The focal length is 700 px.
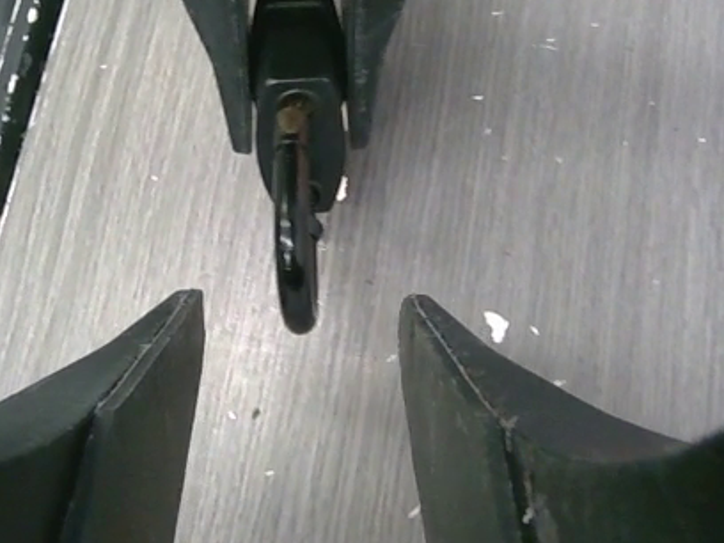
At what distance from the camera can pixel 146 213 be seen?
258 millimetres

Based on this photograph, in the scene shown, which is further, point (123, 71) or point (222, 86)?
point (123, 71)

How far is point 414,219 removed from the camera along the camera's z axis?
251 mm

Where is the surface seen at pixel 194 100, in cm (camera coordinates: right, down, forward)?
(-6.5, -6.6, 26.3)

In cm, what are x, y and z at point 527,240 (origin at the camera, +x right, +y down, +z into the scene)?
(5.7, -1.1, 24.7)

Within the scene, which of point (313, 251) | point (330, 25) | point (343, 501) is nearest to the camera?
point (313, 251)

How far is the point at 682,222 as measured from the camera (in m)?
0.24

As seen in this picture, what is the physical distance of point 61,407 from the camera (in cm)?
8.3

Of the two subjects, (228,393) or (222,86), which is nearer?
(222,86)

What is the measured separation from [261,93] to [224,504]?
14.2cm

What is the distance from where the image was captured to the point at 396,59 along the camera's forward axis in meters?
0.26

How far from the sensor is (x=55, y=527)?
2.55 inches

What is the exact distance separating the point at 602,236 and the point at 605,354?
0.130 feet

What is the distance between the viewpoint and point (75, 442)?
0.07m

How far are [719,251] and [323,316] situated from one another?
5.35 inches

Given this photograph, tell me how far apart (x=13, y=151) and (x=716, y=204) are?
0.26 m

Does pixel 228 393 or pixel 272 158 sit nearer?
pixel 272 158

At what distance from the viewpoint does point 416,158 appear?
0.834 ft

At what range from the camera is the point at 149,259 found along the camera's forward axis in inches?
10.04

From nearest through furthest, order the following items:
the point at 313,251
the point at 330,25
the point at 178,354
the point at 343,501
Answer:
the point at 178,354 < the point at 313,251 < the point at 330,25 < the point at 343,501

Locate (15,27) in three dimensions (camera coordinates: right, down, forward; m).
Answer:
(-0.144, -0.101, 0.273)

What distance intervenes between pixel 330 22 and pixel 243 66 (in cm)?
2.8

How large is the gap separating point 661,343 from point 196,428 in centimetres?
16.0
